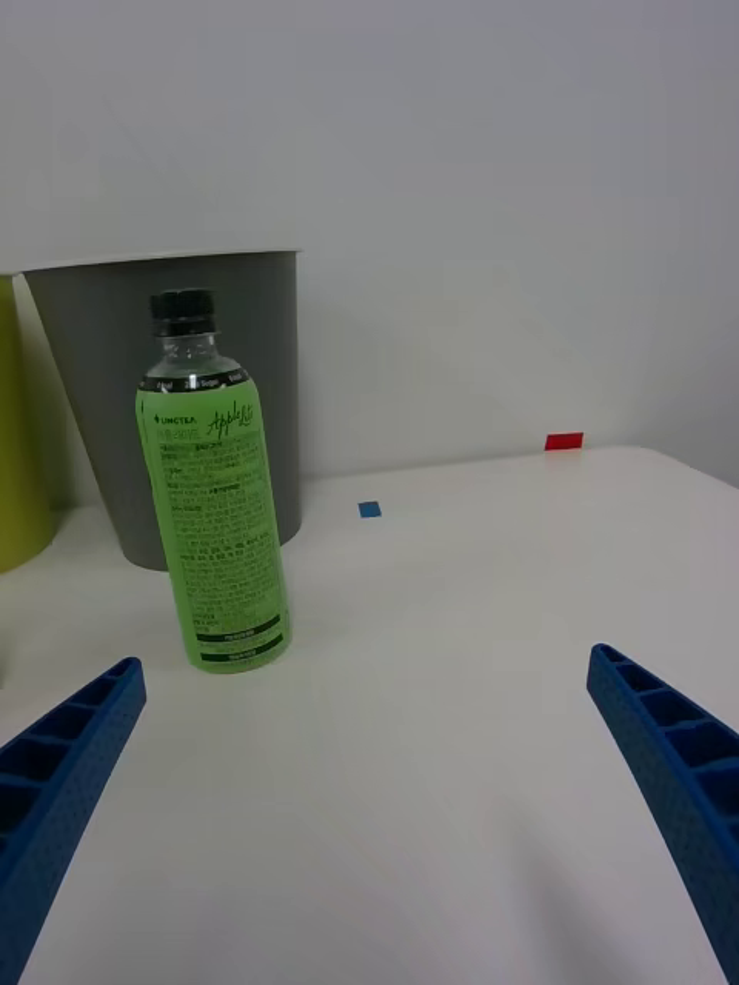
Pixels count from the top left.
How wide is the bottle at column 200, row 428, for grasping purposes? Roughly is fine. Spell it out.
Sixty millimetres.
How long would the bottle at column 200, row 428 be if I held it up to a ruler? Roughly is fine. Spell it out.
Two hundred four millimetres.
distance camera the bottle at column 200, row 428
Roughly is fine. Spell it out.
Two hundred ninety-two millimetres.
